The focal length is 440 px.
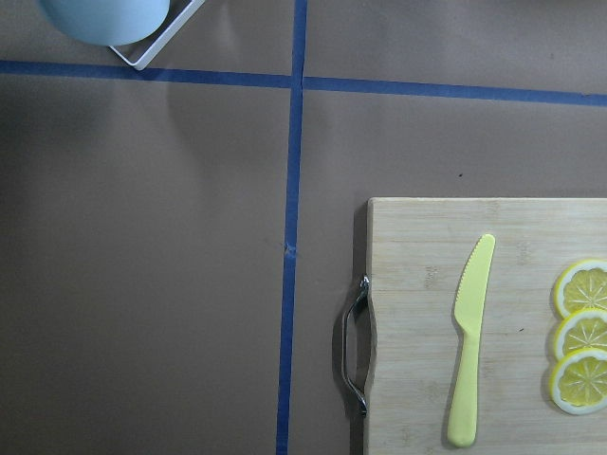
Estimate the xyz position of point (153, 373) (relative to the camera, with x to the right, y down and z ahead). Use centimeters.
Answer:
(-11.8, 11.2, 34.4)

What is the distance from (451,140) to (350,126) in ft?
0.267

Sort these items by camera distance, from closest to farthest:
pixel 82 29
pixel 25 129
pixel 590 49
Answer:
pixel 82 29 < pixel 25 129 < pixel 590 49

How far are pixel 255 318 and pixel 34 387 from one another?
17.7 cm

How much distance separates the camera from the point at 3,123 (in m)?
0.325

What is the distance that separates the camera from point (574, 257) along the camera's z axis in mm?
344

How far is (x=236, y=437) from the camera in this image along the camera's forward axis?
1.157ft

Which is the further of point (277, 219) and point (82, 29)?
point (277, 219)

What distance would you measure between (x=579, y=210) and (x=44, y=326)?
16.64 inches

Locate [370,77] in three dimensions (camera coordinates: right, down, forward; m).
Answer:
(0.051, -0.119, 0.342)

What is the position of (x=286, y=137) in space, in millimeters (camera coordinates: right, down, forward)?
(-13, -71, 341)

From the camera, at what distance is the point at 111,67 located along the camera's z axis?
329 mm

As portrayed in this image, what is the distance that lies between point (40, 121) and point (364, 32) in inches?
9.97

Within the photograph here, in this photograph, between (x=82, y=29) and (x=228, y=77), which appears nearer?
(x=82, y=29)

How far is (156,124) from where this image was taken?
0.334 m

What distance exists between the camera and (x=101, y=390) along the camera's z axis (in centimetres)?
34.2

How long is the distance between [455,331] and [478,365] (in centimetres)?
3.3

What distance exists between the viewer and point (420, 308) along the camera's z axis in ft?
1.116

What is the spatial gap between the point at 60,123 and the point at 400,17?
27.0 cm

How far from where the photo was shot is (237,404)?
1.152 feet

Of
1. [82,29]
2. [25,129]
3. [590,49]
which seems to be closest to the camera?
[82,29]

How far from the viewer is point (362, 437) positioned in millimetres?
359
